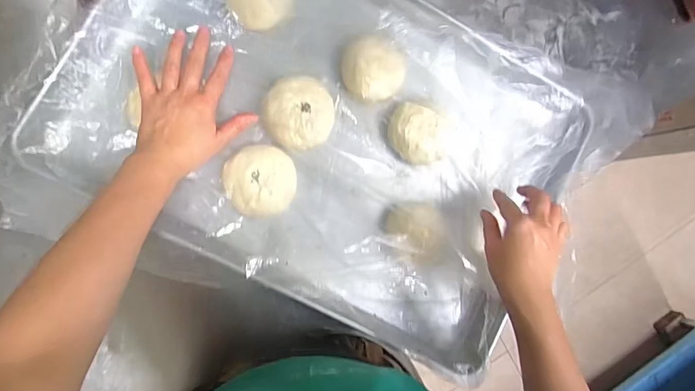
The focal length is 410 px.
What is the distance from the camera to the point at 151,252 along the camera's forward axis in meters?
0.445

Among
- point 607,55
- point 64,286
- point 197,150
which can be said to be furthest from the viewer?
point 607,55

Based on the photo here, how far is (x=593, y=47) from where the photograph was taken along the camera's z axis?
23.45 inches

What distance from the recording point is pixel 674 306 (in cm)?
167.5

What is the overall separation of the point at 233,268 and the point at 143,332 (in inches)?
5.78

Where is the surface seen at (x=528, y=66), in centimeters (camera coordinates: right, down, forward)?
(23.1, -16.4, 50.6)

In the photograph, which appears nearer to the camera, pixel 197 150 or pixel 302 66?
pixel 197 150

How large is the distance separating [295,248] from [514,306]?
26.4 cm

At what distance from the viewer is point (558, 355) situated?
0.402 meters

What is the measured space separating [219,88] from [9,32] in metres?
0.272

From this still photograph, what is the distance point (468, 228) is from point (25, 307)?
0.466 m

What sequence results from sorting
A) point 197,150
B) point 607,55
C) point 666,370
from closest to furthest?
point 197,150 → point 607,55 → point 666,370

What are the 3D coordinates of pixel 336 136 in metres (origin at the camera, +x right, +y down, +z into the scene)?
(-0.014, -0.076, 0.522)

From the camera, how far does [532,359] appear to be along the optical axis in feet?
1.355

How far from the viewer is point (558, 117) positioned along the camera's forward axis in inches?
20.99

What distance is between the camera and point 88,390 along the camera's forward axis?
1.598 ft

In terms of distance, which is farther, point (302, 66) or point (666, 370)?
point (666, 370)

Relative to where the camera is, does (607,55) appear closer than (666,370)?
Yes

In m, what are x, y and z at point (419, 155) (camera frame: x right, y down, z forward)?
(0.093, -0.052, 0.521)

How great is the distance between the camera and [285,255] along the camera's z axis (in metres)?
0.518

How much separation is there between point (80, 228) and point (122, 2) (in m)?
0.261

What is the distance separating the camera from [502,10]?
0.576 metres

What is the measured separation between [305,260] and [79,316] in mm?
251
